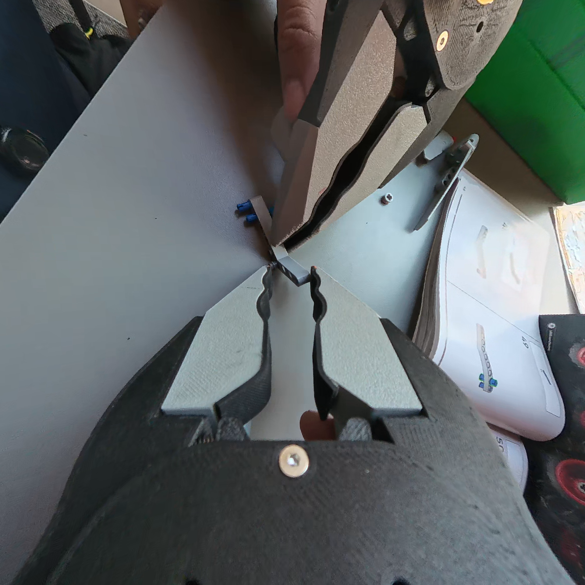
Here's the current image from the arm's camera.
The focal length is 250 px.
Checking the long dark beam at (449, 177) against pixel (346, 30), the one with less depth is pixel (346, 30).
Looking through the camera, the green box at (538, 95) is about 19.6 centimetres away.
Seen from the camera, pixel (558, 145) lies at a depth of 21.6 centimetres.
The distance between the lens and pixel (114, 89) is 13.9 centimetres.
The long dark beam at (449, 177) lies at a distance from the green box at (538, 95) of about 9.2 centimetres.
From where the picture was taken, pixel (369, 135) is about 12.5 centimetres away.
